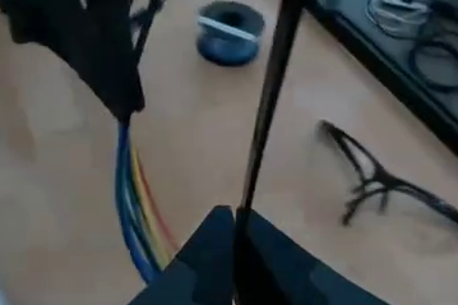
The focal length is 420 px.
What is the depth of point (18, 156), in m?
0.334
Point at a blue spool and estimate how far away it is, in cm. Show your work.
Location: (226, 45)
Edge pixels: (226, 66), (233, 2)
Size in the image = sqrt((233 - 226)^2 + (66 - 2)^2) = 64 px
True size ≈ 6.9 cm
Depth = focal length * true size / size in the image = 420 * 6.9 / 64 = 45.3 cm
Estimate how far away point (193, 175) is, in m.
0.348
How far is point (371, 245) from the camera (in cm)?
32.5
